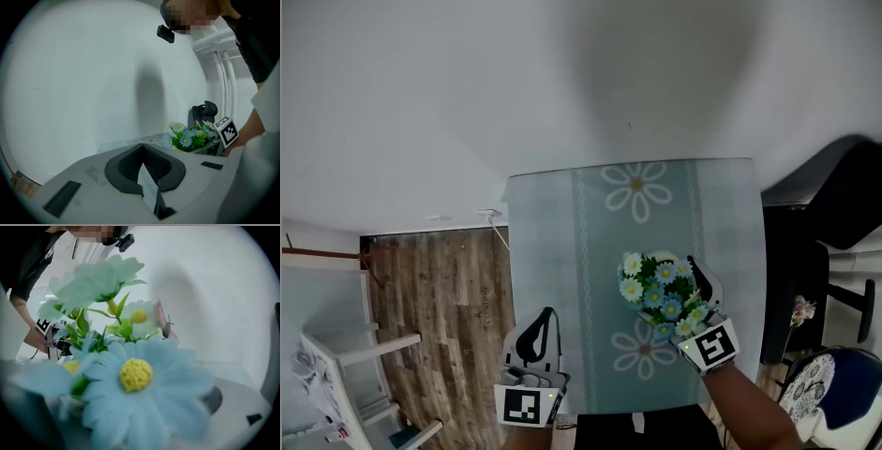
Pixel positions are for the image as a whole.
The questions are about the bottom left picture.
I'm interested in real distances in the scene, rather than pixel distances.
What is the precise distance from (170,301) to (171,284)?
0.253ft

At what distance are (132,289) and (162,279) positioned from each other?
221 millimetres

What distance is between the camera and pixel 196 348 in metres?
0.203

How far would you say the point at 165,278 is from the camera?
0.237 metres

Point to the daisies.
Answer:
[131,374]

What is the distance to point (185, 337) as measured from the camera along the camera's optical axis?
0.228 m

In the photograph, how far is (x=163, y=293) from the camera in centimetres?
26.3

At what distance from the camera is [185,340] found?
23.0 cm

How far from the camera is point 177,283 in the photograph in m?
0.210

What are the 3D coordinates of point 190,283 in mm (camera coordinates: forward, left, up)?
(175, -195, 208)

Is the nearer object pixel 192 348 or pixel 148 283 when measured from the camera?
pixel 192 348

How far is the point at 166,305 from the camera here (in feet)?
0.865

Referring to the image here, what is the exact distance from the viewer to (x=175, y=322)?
0.250 m

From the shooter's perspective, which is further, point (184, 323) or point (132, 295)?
point (132, 295)

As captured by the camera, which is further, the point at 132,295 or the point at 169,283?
the point at 132,295

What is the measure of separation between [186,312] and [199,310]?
0.161 feet

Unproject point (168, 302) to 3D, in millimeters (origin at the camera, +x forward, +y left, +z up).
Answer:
(255, -121, 152)
